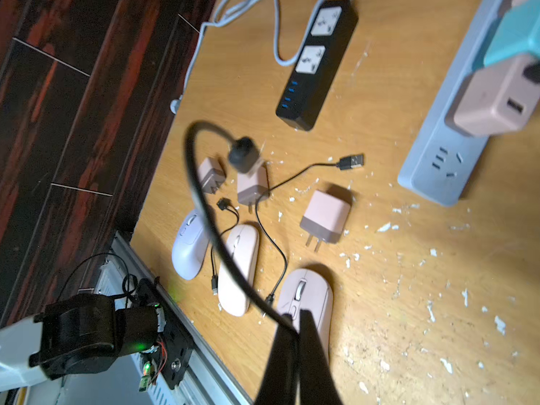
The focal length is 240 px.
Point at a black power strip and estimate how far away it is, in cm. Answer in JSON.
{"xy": [299, 106], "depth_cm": 30.6}
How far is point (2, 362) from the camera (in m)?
0.265
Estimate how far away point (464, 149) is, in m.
0.192
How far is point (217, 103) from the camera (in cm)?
47.9
